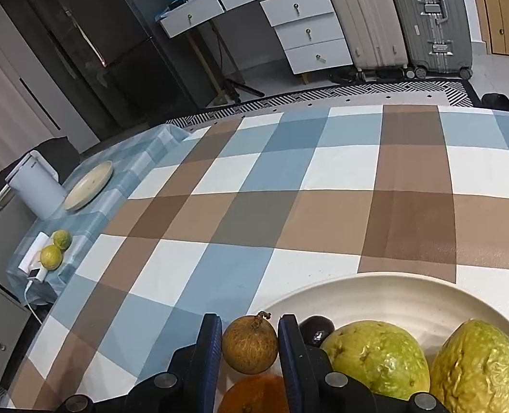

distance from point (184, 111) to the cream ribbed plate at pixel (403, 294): 224.7 centimetres.
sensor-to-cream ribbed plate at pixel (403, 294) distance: 14.0 centimetres.
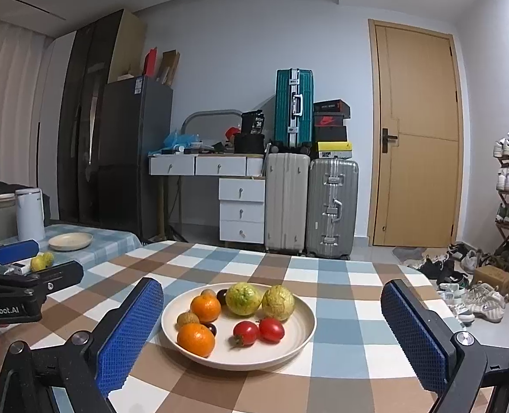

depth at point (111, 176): 232.3 centimetres.
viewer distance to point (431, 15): 197.3 centimetres.
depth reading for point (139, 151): 218.7 centimetres.
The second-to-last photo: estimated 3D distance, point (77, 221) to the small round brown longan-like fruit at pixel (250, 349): 76.4 centimetres.
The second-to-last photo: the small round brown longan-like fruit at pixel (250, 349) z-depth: 10.9 centimetres.
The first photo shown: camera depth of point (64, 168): 136.8 centimetres.
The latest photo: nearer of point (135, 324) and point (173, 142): Point (135, 324).
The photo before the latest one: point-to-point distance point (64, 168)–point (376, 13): 183.2 centimetres.
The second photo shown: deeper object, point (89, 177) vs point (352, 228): Point (89, 177).
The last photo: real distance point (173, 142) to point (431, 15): 327.6 centimetres.
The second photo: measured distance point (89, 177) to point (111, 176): 41.3 centimetres.
